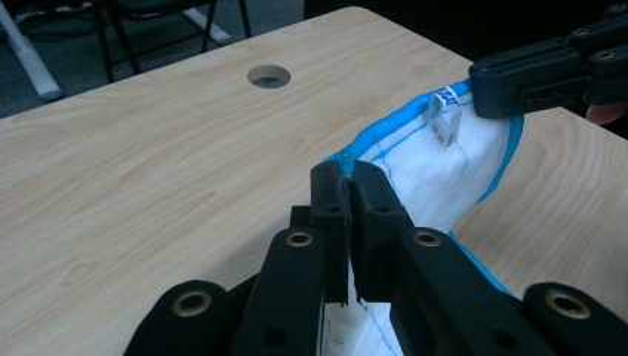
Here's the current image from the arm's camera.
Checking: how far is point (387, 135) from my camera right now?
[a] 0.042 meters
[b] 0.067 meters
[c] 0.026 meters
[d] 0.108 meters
d
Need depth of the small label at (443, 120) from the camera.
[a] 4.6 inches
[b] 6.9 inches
a
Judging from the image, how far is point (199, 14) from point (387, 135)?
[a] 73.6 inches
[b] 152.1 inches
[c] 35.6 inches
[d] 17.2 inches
a
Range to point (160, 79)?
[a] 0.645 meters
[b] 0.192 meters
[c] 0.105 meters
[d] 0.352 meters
d
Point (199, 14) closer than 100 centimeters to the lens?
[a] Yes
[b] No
b
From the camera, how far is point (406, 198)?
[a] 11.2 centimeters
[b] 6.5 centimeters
a
